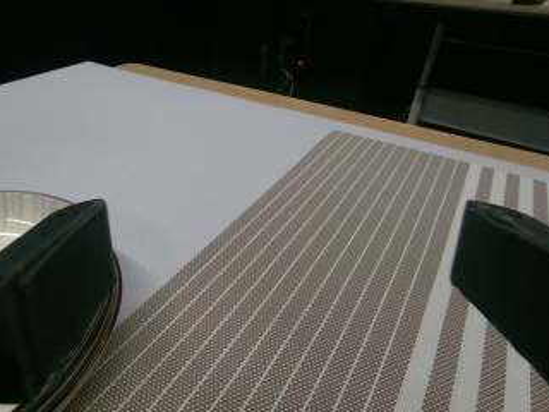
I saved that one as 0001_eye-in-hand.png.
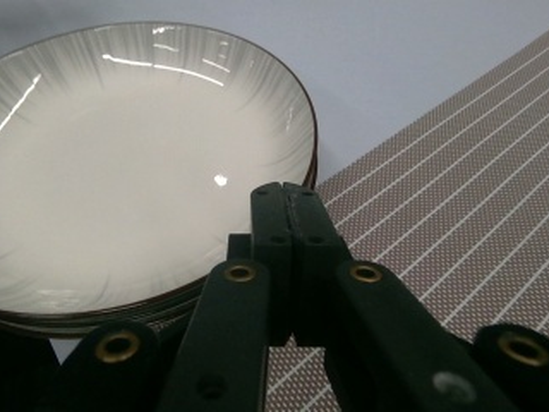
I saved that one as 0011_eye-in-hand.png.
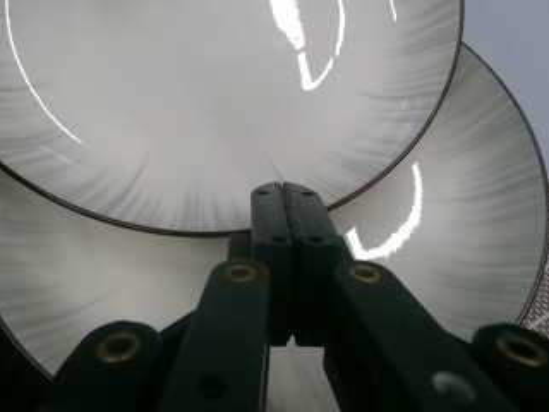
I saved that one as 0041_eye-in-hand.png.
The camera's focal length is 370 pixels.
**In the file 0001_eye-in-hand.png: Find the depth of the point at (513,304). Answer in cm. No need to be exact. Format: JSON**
{"answer_cm": 8}

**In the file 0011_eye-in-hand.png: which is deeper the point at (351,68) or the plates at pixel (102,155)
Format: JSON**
{"answer": "point at (351,68)"}

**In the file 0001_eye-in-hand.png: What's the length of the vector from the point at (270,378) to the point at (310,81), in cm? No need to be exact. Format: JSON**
{"answer_cm": 189}

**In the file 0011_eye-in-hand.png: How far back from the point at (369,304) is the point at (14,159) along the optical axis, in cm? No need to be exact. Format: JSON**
{"answer_cm": 14}

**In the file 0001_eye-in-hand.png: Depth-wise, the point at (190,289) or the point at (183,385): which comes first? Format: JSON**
{"answer": "point at (183,385)"}

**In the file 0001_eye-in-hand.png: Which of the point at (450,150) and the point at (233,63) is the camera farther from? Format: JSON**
{"answer": "point at (233,63)"}

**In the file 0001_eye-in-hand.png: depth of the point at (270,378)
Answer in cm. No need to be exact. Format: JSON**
{"answer_cm": 19}

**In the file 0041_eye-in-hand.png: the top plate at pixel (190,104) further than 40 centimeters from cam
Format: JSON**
{"answer": false}

